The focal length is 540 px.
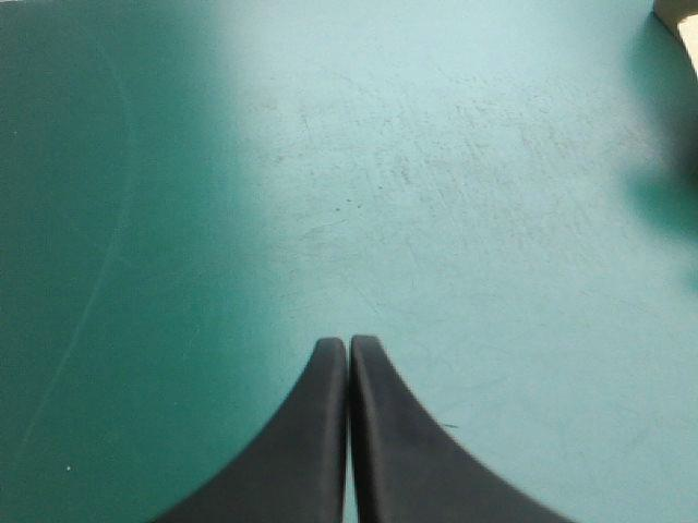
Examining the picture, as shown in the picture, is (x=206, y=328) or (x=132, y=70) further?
(x=132, y=70)

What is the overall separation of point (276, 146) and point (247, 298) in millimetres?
153

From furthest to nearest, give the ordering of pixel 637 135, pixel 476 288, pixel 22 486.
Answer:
pixel 637 135
pixel 476 288
pixel 22 486

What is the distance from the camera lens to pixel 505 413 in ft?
0.965

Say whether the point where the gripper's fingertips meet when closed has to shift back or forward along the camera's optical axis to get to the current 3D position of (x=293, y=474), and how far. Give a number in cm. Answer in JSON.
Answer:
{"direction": "back", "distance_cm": 5.2}

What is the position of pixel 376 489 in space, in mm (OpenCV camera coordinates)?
(4, 31, 66)

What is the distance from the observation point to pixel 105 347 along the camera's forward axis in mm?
319

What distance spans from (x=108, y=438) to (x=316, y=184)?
221 millimetres

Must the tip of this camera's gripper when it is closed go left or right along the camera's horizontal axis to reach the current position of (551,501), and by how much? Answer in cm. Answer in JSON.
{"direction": "right", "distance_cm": 9.9}

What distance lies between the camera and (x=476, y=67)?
0.532m

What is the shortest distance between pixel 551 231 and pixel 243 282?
0.218m

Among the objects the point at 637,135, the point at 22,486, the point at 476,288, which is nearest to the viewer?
the point at 22,486

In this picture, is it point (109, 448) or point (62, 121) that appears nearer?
point (109, 448)

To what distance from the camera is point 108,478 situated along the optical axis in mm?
270

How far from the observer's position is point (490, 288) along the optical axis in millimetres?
350

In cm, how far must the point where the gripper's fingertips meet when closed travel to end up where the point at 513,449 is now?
20.0

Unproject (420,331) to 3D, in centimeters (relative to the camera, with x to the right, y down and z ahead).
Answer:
(4.6, 5.9, 32.7)

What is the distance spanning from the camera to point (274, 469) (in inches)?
2.72

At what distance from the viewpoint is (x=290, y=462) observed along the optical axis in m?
0.071

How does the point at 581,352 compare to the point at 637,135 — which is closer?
the point at 581,352

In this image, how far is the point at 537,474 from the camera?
0.897ft

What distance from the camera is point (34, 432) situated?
28.4 cm

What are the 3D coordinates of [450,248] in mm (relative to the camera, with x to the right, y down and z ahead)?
(74, 10, 373)

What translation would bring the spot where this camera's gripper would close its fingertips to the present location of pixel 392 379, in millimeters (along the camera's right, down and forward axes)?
(7, -6, -24)

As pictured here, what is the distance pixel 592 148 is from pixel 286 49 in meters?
0.306

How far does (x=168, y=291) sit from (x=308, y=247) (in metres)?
0.095

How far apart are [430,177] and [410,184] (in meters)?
0.018
